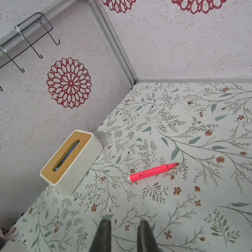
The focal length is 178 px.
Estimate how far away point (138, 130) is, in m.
0.548
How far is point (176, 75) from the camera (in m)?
0.655
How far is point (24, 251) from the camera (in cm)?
10.2
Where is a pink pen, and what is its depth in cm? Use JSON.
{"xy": [153, 171], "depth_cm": 40.8}
